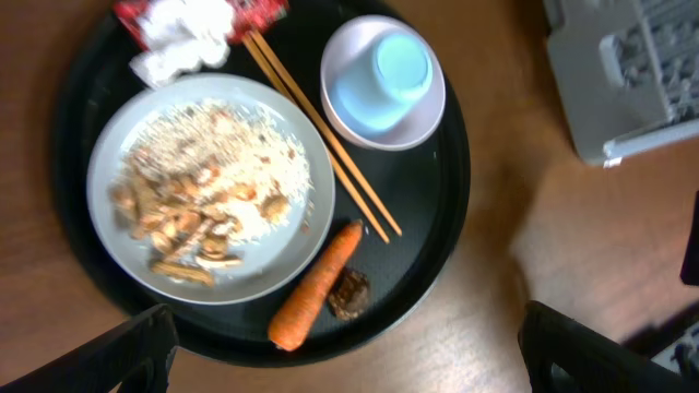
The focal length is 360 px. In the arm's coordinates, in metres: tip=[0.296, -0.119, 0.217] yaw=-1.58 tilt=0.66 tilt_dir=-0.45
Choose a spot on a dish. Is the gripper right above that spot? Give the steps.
Dish: pixel (275, 254)
Where the gripper would land: (265, 268)
Gap right in the picture ≈ 0.009 m
Gap up in the picture ≈ 0.012 m
Picture right, in the arm's axes = (cos(yaw), sin(yaw)) = (cos(-1.58), sin(-1.58)) = (-0.009, -1.000)
Picture up, in the arm's axes = (-sin(yaw), cos(yaw)) = (1.000, -0.009)
Move = gap right · picture right + gap up · picture up = 0.009 · (-0.009, -1.000) + 0.012 · (1.000, -0.009) = (0.012, -0.009) m
Goal = tip + move = (0.296, -0.119) + (0.012, -0.009) = (0.308, -0.128) m
Distance to move = √(0.012² + (-0.009)²) = 0.015 m
Lined up (within 0.02 m)? 0.015 < 0.02, so yes
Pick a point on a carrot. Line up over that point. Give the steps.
Carrot: pixel (297, 314)
Where the gripper would land: (265, 268)
Gap right in the picture ≈ 0.025 m
Gap up in the picture ≈ -0.036 m
Picture right, in the arm's axes = (cos(yaw), sin(yaw)) = (cos(-1.58), sin(-1.58)) = (-0.009, -1.000)
Picture up, in the arm's axes = (-sin(yaw), cos(yaw)) = (1.000, -0.009)
Move = gap right · picture right + gap up · picture up = 0.025 · (-0.009, -1.000) + (-0.036) · (1.000, -0.009) = (-0.036, -0.025) m
Goal = tip + move = (0.296, -0.119) + (-0.036, -0.025) = (0.260, -0.144) m
Distance to move = √((-0.036)² + (-0.025)²) = 0.044 m
Lined up before the move (within 0.02 m)? 0.044 ≥ 0.02, so no
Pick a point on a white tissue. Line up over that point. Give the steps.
White tissue: pixel (186, 26)
Where the gripper would land: (265, 268)
Gap right in the picture ≈ -0.074 m
Gap up in the picture ≈ 0.193 m
Picture right, in the arm's axes = (cos(yaw), sin(yaw)) = (cos(-1.58), sin(-1.58)) = (-0.009, -1.000)
Picture up, in the arm's axes = (-sin(yaw), cos(yaw)) = (1.000, -0.009)
Move = gap right · picture right + gap up · picture up = -0.074 · (-0.009, -1.000) + 0.193 · (1.000, -0.009) = (0.194, 0.072) m
Goal = tip + move = (0.296, -0.119) + (0.194, 0.072) = (0.490, -0.047) m
Distance to move = √(0.194² + 0.072²) = 0.207 m
Lined up before the move (within 0.02 m)? 0.207 ≥ 0.02, so no
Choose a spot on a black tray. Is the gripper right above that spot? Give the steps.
Black tray: pixel (418, 178)
Where the gripper would land: (265, 268)
Gap right in the picture ≈ 0.154 m
Gap up in the picture ≈ 0.091 m
Picture right, in the arm's axes = (cos(yaw), sin(yaw)) = (cos(-1.58), sin(-1.58)) = (-0.009, -1.000)
Picture up, in the arm's axes = (-sin(yaw), cos(yaw)) = (1.000, -0.009)
Move = gap right · picture right + gap up · picture up = 0.154 · (-0.009, -1.000) + 0.091 · (1.000, -0.009) = (0.090, -0.155) m
Goal = tip + move = (0.296, -0.119) + (0.090, -0.155) = (0.386, -0.274) m
Distance to move = √(0.090² + (-0.155)²) = 0.179 m
Lined up (within 0.02 m)? 0.179 ≥ 0.02, so no
